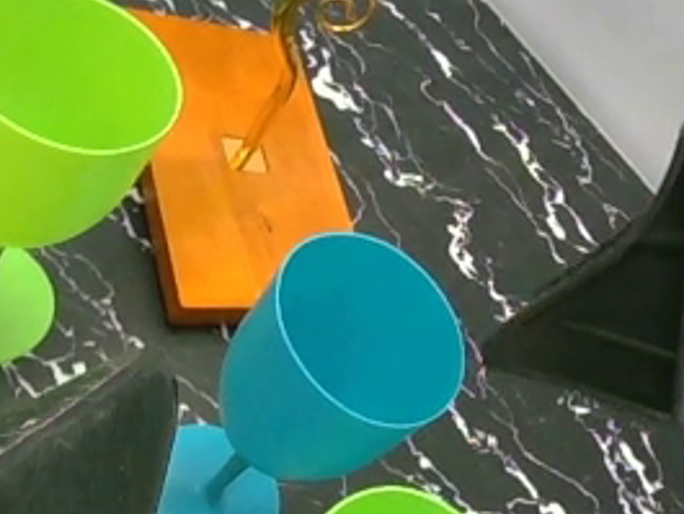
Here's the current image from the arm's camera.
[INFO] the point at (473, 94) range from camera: 79 cm.
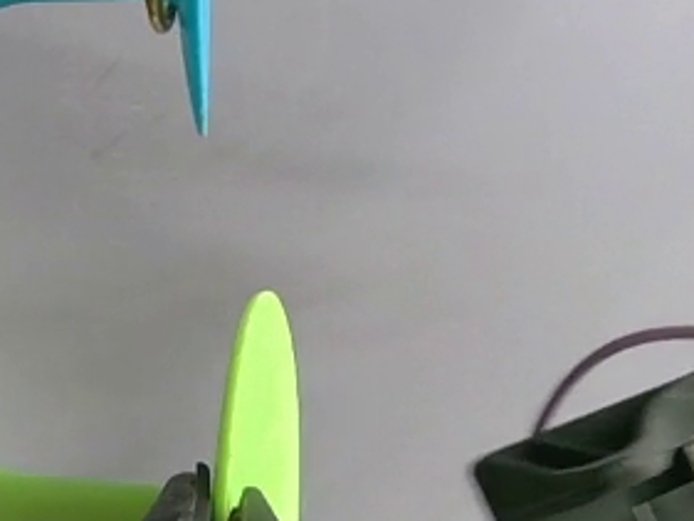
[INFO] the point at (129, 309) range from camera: 72 cm.
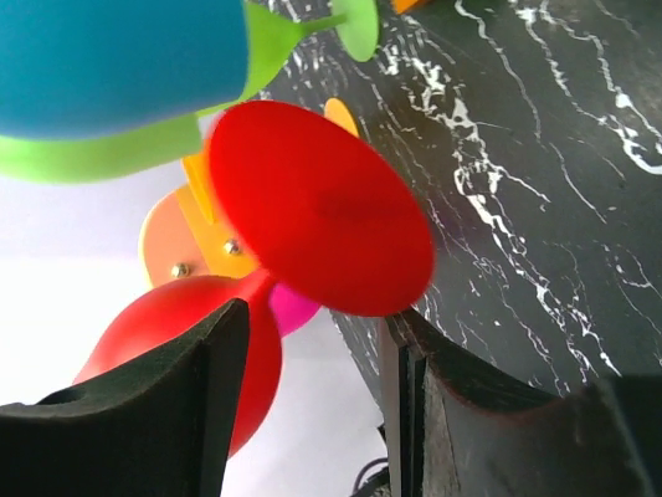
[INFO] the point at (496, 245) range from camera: 36 cm.
